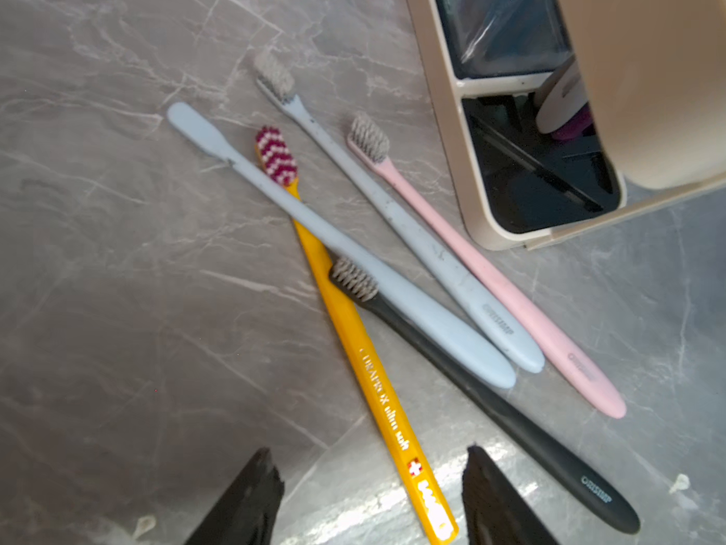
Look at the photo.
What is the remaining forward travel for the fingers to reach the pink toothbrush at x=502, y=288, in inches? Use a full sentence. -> Along the tool axis, the pink toothbrush at x=502, y=288 sits beyond the tool tip by 3.3 in.
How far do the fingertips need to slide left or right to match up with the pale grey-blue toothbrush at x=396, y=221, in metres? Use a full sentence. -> The lateral move that lines the hand up with the pale grey-blue toothbrush at x=396, y=221 is 0.011 m to the right.
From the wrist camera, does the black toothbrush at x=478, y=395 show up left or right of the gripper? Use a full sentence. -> The side of the gripper that the black toothbrush at x=478, y=395 is on is the right.
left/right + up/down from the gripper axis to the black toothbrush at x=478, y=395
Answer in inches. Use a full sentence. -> In the gripper frame, pointing the fingers straight at the black toothbrush at x=478, y=395 calls for a shift of 1.8 in to the right and 1.2 in down.
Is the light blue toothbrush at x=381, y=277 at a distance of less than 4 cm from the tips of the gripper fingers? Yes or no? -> no
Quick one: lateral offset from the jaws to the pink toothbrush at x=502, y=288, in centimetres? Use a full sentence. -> The lateral move that lines the hand up with the pink toothbrush at x=502, y=288 is 6.2 cm to the right.
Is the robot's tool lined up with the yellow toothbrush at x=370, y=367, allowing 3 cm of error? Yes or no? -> yes
